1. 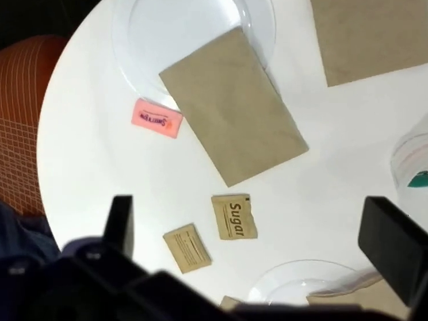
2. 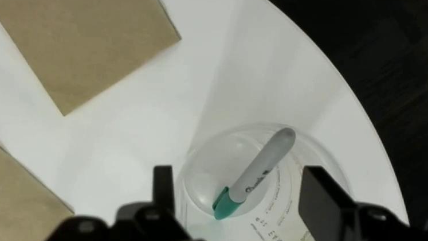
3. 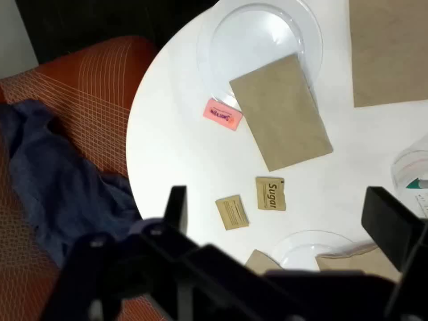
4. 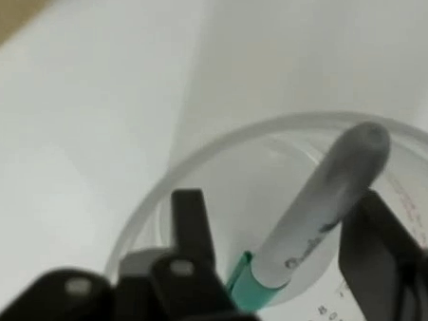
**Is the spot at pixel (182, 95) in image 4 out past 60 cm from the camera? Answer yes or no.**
no

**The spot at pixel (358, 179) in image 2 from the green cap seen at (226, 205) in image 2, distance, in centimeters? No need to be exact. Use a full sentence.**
From the spot at pixel (358, 179) in image 2 to the green cap seen at (226, 205) in image 2 it is 11 cm.

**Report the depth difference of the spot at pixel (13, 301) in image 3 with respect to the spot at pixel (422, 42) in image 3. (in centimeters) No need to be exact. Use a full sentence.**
From the camera, the spot at pixel (13, 301) in image 3 is more distant than the spot at pixel (422, 42) in image 3 by 49 cm.

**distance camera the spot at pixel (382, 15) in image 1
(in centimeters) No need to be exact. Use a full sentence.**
The spot at pixel (382, 15) in image 1 appears at a camera distance of 44 cm.

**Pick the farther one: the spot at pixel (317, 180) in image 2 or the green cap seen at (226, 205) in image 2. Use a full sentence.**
In terms of distance to the camera, between the spot at pixel (317, 180) in image 2 and the green cap seen at (226, 205) in image 2 the larger belongs to the green cap seen at (226, 205) in image 2.

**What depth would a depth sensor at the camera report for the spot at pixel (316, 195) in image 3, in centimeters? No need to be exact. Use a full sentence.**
The spot at pixel (316, 195) in image 3 appears at a camera distance of 54 cm.

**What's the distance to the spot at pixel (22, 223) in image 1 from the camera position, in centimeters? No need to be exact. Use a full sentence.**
The camera depth at the spot at pixel (22, 223) in image 1 is 89 cm.

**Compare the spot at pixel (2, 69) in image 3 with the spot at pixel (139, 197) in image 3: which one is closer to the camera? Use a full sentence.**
Looking at the spot at pixel (2, 69) in image 3 and the spot at pixel (139, 197) in image 3, what sits nearer the lens is the spot at pixel (139, 197) in image 3.

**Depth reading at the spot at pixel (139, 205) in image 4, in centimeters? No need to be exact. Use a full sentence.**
The spot at pixel (139, 205) in image 4 appears at a camera distance of 25 cm.

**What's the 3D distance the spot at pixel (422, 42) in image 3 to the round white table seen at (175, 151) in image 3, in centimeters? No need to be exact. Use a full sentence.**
The 3D distance between the spot at pixel (422, 42) in image 3 and the round white table seen at (175, 151) in image 3 comes to 40 cm.

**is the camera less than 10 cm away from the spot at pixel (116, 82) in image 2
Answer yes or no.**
no

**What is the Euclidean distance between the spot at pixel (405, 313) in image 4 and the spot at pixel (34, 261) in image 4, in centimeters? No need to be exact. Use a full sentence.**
The spot at pixel (405, 313) in image 4 and the spot at pixel (34, 261) in image 4 are 15 cm apart.

